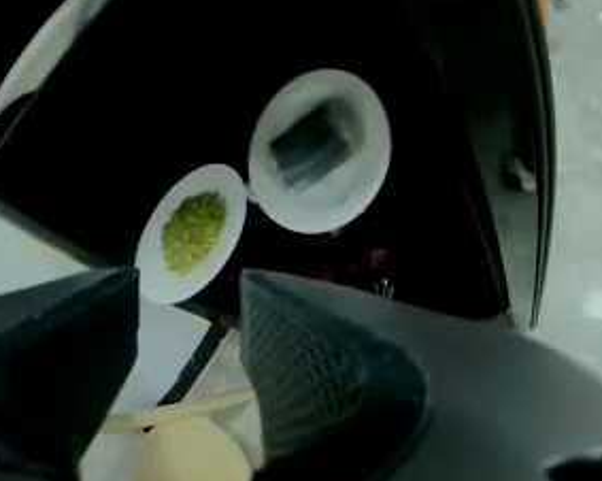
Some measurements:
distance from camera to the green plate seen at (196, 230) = 30.0 centimeters.
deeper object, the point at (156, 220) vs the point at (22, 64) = The point at (156, 220).
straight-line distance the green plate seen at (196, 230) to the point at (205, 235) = 1.4 centimeters.
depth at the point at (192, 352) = 104.5 centimeters.
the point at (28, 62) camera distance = 10.3 centimeters.
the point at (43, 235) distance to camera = 24.9 centimeters.
